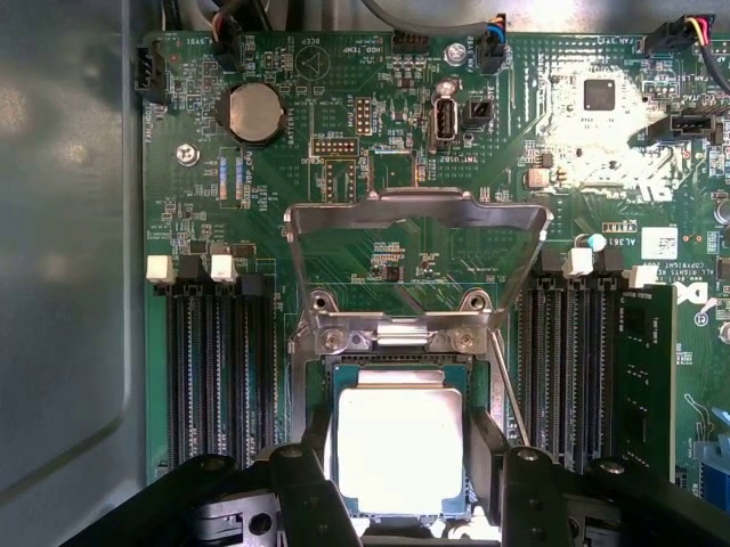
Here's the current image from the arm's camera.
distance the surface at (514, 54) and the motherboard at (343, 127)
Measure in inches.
I'd say 3in.
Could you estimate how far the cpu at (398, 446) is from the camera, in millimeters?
Its depth is about 153mm.
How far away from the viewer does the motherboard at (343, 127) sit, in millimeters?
The camera is 160mm from the motherboard at (343, 127).
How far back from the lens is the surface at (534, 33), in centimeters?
Looks like 16cm.
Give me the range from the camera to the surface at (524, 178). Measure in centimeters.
I'd say 16cm.
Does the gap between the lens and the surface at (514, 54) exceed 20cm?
no
